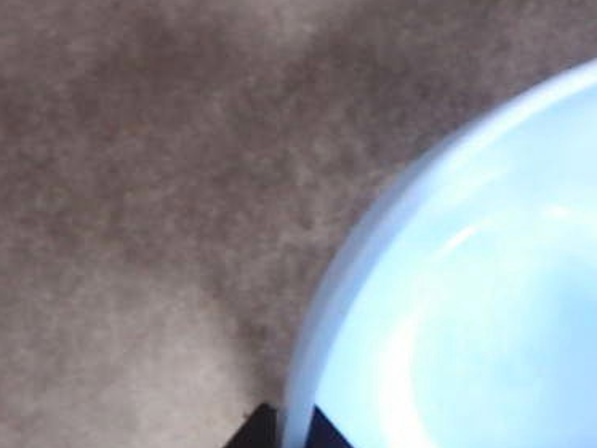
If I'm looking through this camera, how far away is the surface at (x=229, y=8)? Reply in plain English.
0.151 metres from the camera.
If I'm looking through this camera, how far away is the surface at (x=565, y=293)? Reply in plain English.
0.162 metres from the camera.
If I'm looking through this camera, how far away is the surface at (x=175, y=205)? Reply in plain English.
0.152 metres from the camera.
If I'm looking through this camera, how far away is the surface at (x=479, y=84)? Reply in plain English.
0.165 metres from the camera.
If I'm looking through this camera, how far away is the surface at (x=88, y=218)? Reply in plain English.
0.148 metres from the camera.
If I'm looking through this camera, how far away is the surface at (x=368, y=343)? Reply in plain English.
0.151 metres from the camera.
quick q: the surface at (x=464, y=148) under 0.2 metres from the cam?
Yes.
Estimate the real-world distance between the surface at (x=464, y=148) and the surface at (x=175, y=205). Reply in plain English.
roughly 0.072 metres
